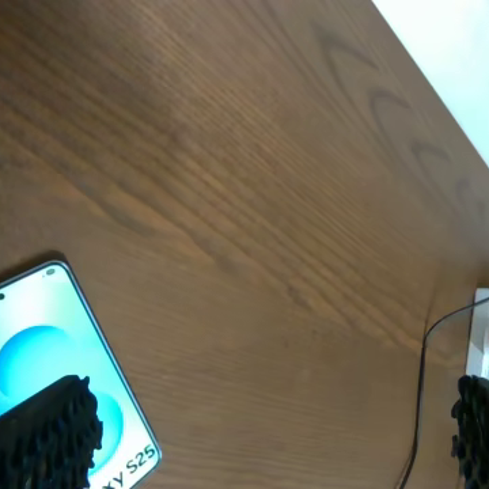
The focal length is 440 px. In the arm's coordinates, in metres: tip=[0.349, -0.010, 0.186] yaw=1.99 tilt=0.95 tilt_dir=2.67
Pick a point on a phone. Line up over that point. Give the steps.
Phone: at (16, 338)
Spot straight below the gripper: (10, 329)
Error right in the picture ≈ 0.003 m
Error up in the picture ≈ -0.005 m
Picture right, in the arm's axes = (cos(yaw), sin(yaw)) = (cos(1.99), sin(1.99)) = (-0.407, 0.913)
Picture up, in the arm's axes = (-sin(yaw), cos(yaw)) = (-0.913, -0.407)
Move = error right × picture right + error up × picture up = 0.003 × (-0.407, 0.913) + (-0.005) × (-0.913, -0.407) = (0.003, 0.005) m
New position = tip + move = (0.349, -0.010) + (0.003, 0.005) = (0.352, -0.005) m
Length of the move = √(0.003² + 0.005²) = 0.006 m
Lined up to begin with (within 0.02 m)? 0.006 < 0.02, so yes
